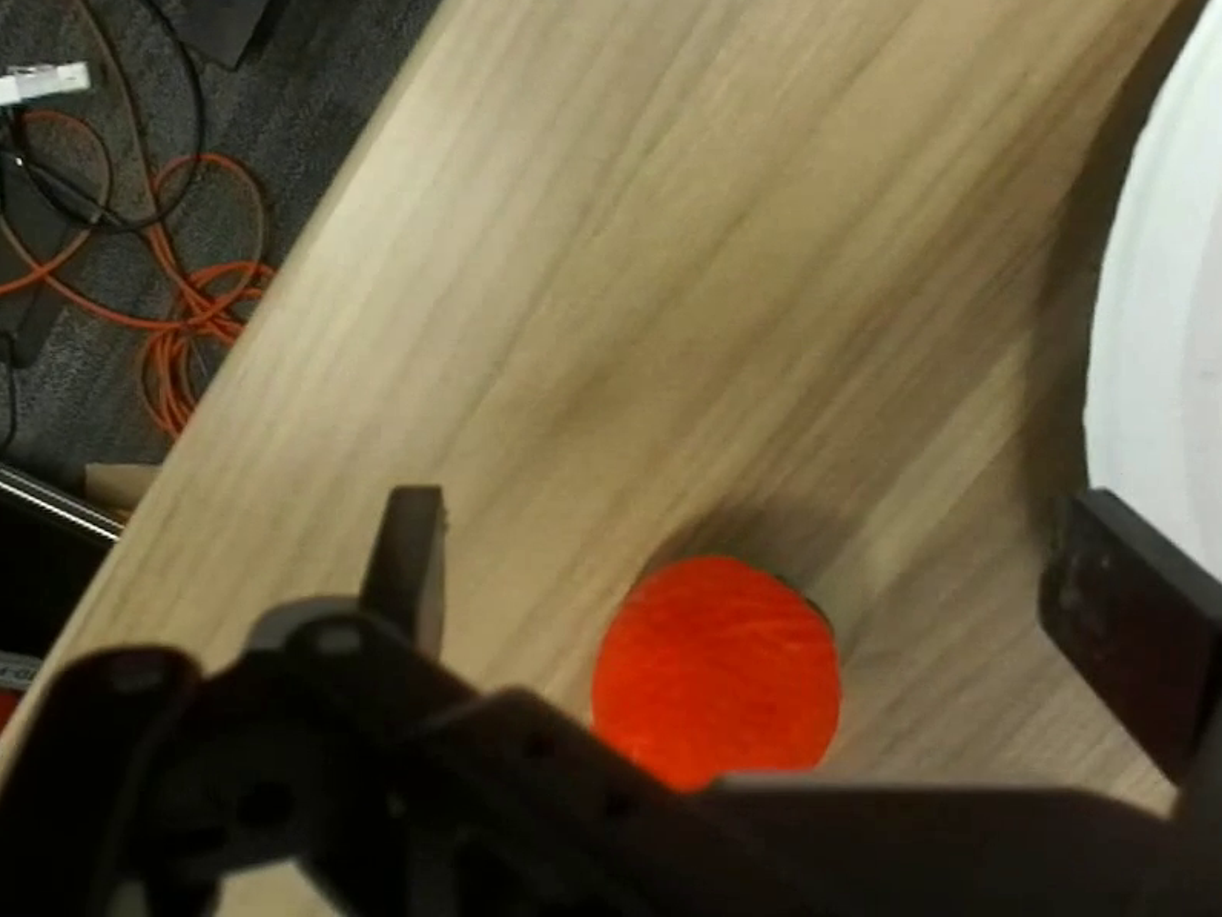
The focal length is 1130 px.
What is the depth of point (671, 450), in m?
0.21
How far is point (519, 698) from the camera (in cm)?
9.8
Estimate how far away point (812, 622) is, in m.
0.19
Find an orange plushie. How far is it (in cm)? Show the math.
Location: (720, 670)
Endpoints: (589, 692), (836, 649)
Span in the image = √((836 − 589)² + (692 − 649)²) = 251 px
Actual span ≈ 4.2 cm
Distance from the camera = focal length × actual span ÷ span in the image = 1130 × 4.2 ÷ 251 = 18.9 cm
